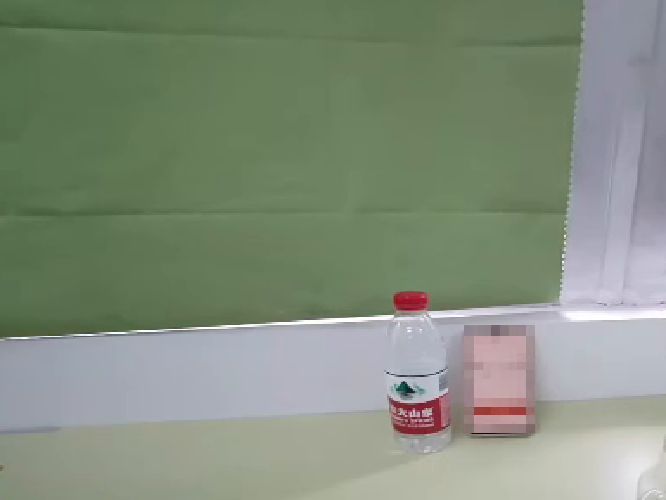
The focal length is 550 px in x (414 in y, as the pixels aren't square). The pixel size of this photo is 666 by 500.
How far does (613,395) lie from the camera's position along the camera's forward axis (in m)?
0.607

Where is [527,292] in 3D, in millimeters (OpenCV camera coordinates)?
(220, 58, 623)

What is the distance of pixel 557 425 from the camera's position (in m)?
0.578

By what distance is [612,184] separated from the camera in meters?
0.628

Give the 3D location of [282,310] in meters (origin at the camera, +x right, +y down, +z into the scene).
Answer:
(-0.054, 0.088, 0.658)

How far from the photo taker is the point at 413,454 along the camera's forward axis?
0.556 meters

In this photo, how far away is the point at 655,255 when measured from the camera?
2.122 ft

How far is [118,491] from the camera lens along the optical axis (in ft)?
1.895

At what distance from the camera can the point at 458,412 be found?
0.575 metres

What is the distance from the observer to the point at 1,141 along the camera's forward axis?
0.645 meters

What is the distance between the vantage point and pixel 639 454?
0.471 meters
